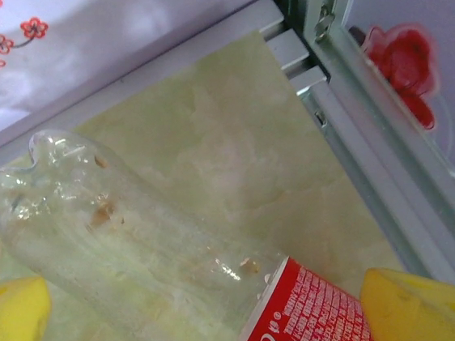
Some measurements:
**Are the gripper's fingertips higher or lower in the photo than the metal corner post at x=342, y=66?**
lower

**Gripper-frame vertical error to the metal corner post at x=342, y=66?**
up: 4.6 centimeters

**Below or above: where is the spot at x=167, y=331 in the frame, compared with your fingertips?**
below

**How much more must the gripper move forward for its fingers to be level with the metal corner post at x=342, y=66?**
13.0 centimeters

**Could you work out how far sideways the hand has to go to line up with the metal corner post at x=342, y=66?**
right: 8.6 centimeters

